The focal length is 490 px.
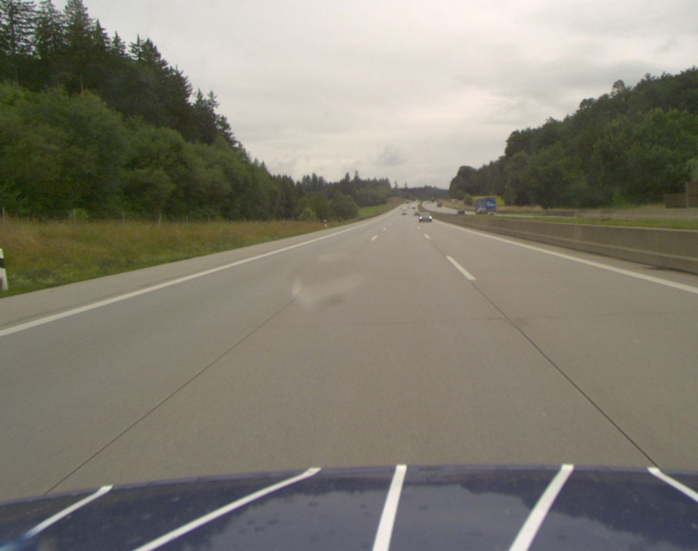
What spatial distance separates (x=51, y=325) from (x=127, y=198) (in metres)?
50.6

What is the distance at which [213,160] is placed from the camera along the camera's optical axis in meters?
74.4

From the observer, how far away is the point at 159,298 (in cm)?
1150

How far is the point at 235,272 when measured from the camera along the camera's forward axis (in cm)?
1597

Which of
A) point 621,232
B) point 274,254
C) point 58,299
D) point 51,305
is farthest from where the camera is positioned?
point 274,254

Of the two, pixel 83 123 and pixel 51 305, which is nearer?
pixel 51 305

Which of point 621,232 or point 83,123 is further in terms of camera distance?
point 83,123

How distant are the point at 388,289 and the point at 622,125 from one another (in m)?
68.8

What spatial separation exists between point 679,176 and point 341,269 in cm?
5616

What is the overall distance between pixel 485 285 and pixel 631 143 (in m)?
63.8

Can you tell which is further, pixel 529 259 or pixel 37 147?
pixel 37 147

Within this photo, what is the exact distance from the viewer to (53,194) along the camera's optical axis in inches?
1529

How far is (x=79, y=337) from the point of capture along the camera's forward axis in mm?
8034

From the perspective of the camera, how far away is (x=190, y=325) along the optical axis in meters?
8.40

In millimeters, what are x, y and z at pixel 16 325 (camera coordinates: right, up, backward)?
(-5588, -777, -9273)

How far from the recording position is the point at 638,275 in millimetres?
10767

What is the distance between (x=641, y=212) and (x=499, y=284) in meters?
46.4

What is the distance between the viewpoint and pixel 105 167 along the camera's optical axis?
44.3m

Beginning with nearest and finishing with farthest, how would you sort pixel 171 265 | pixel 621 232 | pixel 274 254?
pixel 621 232 < pixel 171 265 < pixel 274 254

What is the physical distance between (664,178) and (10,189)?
6449 cm

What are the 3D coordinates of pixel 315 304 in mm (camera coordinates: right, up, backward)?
(-565, -508, -9722)

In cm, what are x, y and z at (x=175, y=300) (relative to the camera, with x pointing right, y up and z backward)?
(-351, -46, -1089)

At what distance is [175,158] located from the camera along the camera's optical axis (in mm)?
57199
